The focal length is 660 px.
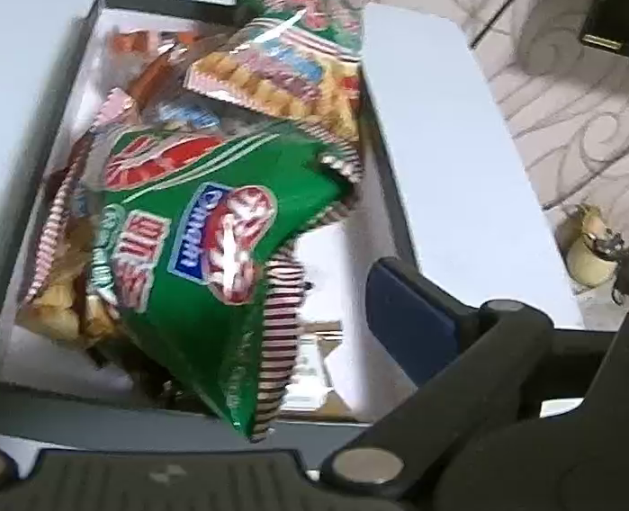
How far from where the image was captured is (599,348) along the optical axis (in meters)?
0.093

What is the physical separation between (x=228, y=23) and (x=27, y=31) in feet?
0.465

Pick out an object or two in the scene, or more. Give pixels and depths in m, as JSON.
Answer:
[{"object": "big green bag", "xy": [217, 254], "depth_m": 0.212}, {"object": "dark tray", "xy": [396, 211], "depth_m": 0.328}]

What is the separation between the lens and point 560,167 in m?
0.842

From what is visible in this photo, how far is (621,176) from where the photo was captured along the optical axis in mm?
853

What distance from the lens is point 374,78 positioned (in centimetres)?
47.3

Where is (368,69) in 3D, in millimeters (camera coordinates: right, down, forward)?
(42, -133, 479)

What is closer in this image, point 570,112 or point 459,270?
point 459,270

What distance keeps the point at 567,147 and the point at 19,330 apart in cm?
73.2

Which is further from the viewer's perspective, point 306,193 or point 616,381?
point 306,193

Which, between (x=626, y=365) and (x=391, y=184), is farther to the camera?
(x=391, y=184)

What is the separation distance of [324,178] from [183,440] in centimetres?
10.8

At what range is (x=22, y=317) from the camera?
25.7 centimetres

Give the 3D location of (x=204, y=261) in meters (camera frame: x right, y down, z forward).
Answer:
(-0.034, 0.002, 0.212)

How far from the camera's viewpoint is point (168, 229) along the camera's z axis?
21.7cm

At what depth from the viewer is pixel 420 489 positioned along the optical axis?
65 mm

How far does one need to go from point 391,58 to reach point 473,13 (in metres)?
0.250

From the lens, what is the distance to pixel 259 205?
0.219 m
